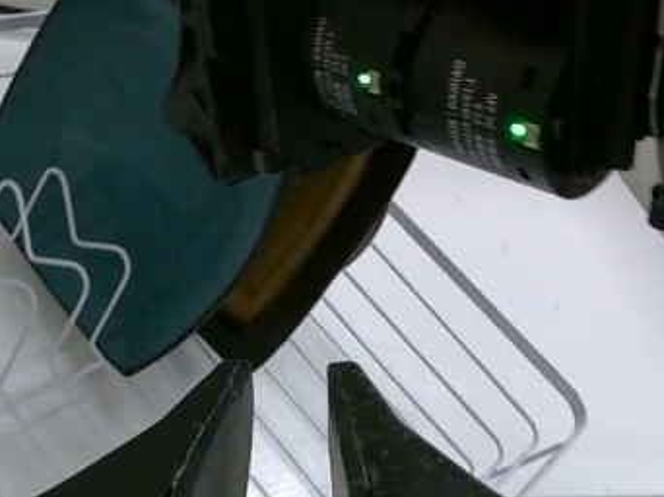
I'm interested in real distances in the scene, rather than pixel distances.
spatial distance the point at column 365, row 305 to the point at column 422, row 342:
5.3 cm
the point at column 365, row 195/the point at column 365, row 305 farther from lens:
The point at column 365, row 305
the point at column 422, row 342 compared to the point at column 148, row 206, nearer:
The point at column 148, row 206
nearer item, the point at column 523, row 181 vs the point at column 43, row 430:
The point at column 523, row 181
camera-to-point at column 430, row 364 distance:
58.2 cm
